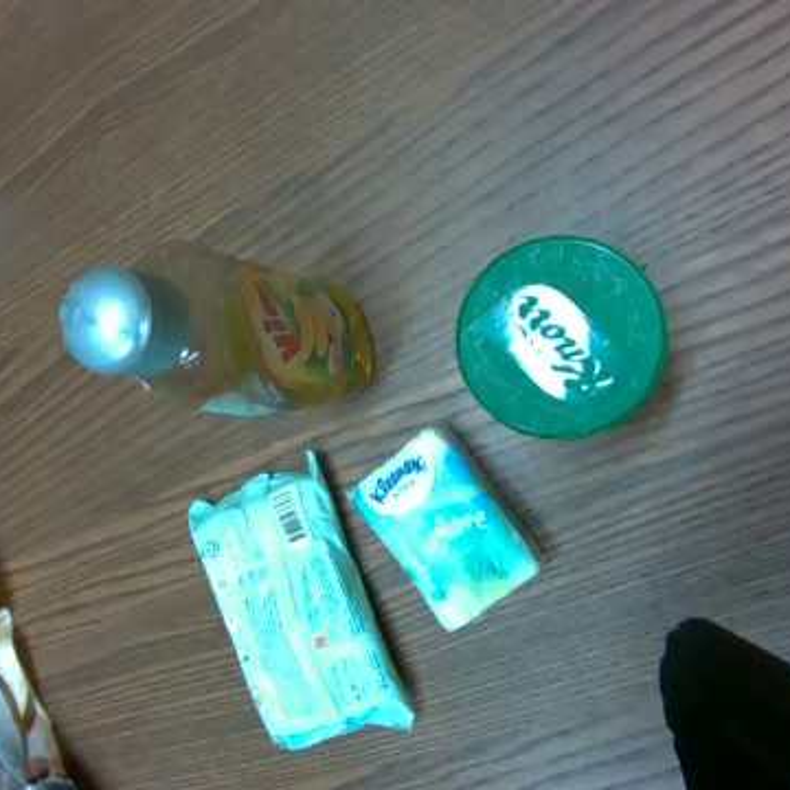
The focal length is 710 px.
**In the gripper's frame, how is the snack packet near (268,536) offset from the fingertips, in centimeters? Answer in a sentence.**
It's 2.7 cm to the left, 13.3 cm down and 20.9 cm forward.

